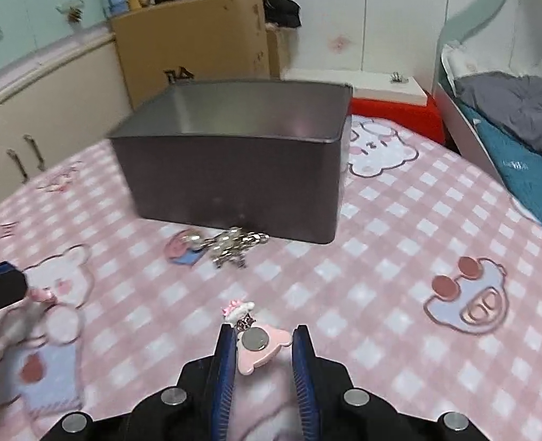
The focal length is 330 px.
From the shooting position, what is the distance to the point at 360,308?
0.523ft

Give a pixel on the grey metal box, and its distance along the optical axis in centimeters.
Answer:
[236,172], 17.7 centimeters

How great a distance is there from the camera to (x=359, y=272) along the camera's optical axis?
0.581ft

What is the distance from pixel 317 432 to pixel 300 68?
1.695m

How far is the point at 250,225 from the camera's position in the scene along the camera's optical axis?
0.662 feet

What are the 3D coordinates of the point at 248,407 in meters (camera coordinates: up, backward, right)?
(-0.080, -0.125, -0.009)

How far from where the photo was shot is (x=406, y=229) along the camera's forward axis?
200 millimetres

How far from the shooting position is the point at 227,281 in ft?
0.589

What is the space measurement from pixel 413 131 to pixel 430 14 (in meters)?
0.631

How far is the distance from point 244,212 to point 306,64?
1569 millimetres

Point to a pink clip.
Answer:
(257,348)

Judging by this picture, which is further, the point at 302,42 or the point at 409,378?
the point at 302,42

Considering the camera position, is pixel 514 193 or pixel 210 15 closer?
pixel 514 193

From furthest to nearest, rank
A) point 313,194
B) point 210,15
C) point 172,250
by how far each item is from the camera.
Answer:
1. point 210,15
2. point 172,250
3. point 313,194

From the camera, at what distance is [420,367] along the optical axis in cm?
13.2

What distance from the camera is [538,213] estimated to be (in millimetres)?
622

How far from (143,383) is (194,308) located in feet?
0.161

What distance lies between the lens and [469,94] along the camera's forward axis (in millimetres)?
1075

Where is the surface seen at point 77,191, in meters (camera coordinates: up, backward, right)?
(0.030, -0.265, -0.176)
